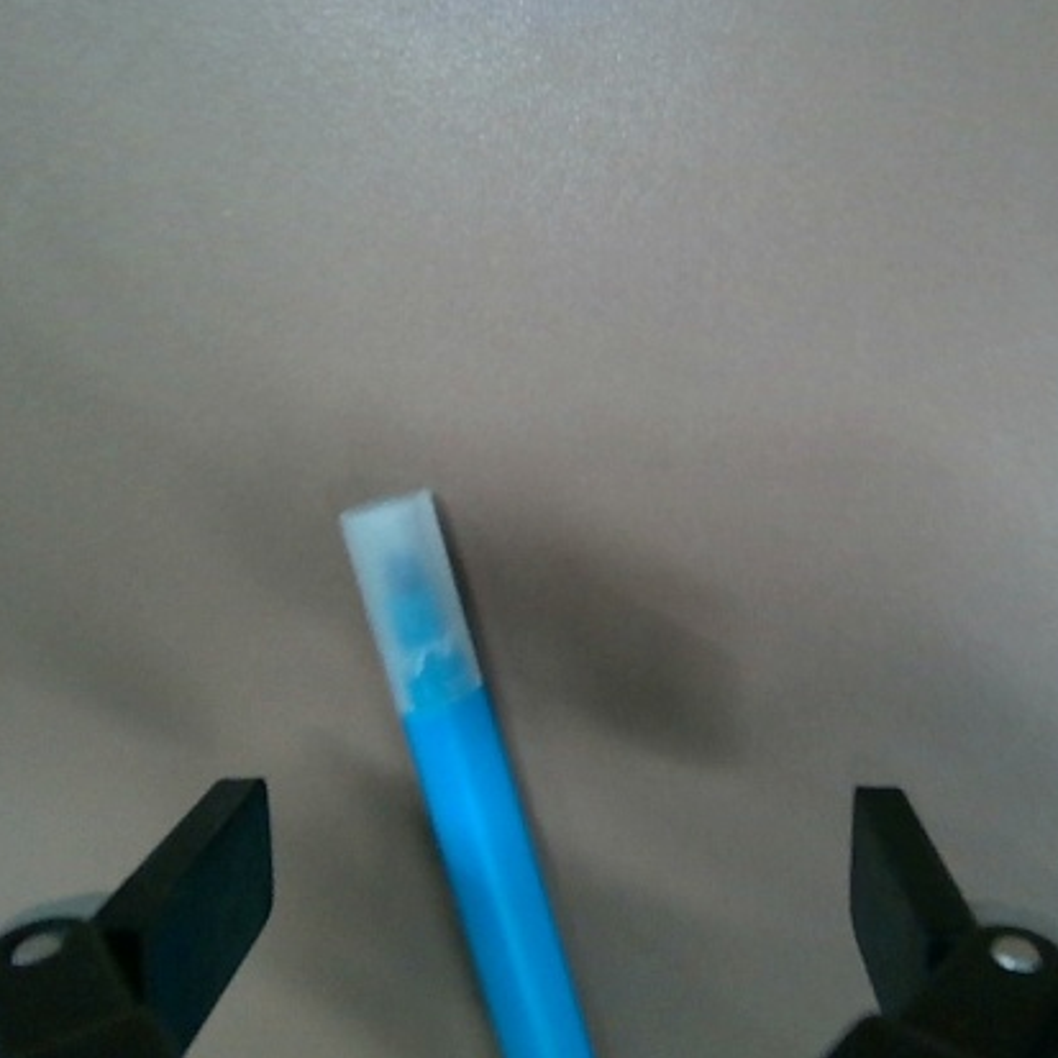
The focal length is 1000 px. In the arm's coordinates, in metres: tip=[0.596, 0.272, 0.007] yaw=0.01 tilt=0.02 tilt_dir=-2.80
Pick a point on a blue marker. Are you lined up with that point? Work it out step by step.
Blue marker: pixel (482, 821)
Where the gripper would land: (577, 768)
Offset right in the image: about -0.016 m
Offset up in the image: about -0.006 m
Image right, in the arm's axes = (cos(yaw), sin(yaw)) = (cos(0.01), sin(0.01)) = (1.000, 0.010)
Image up, in the arm's axes = (-sin(yaw), cos(yaw)) = (-0.010, 1.000)
Move = offset right * image right + offset up * image up = -0.016 * (1.000, 0.010) + (-0.006) * (-0.010, 1.000) = (-0.016, -0.006) m
Target = tip + move = (0.596, 0.272) + (-0.016, -0.006) = (0.580, 0.266) m
Length of the move = sqrt((-0.016)^2 + (-0.006)^2) = 0.017 m
Lined up (within 0.02 m)? 0.017 < 0.02, so yes
